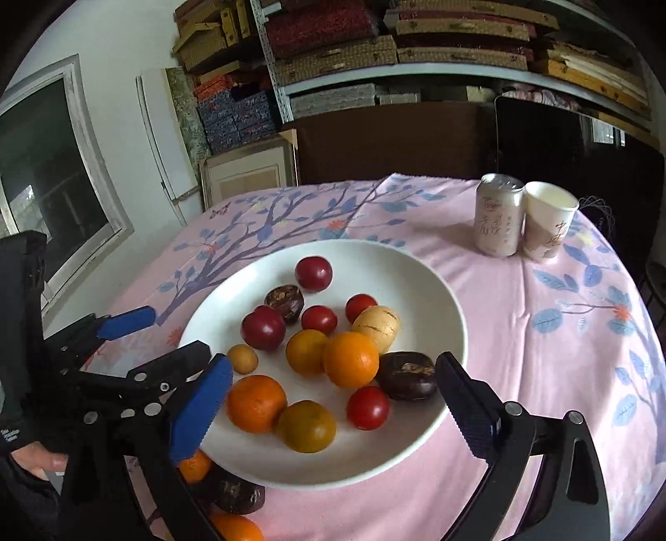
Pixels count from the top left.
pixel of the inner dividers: No inner dividers visible
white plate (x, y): x=452, y=316
